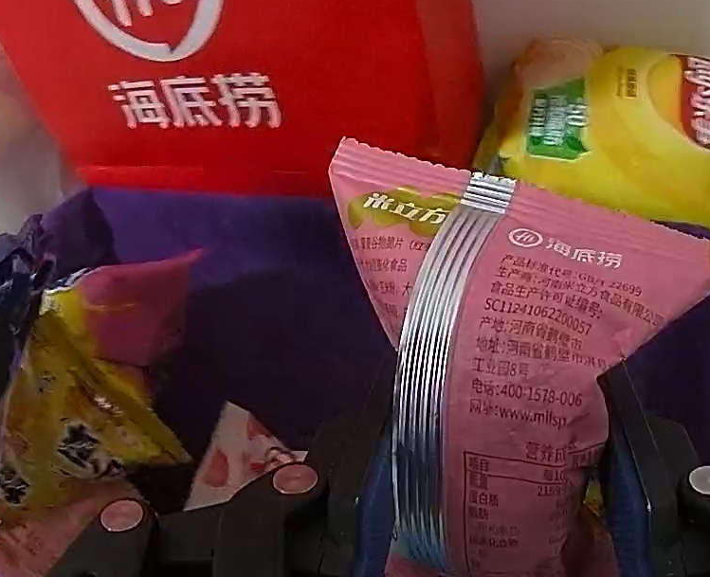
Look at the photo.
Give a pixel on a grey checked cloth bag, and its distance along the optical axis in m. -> No grey checked cloth bag visible.
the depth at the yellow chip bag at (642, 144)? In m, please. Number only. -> 0.223
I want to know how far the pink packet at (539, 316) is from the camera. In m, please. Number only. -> 0.087
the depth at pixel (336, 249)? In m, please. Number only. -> 0.265
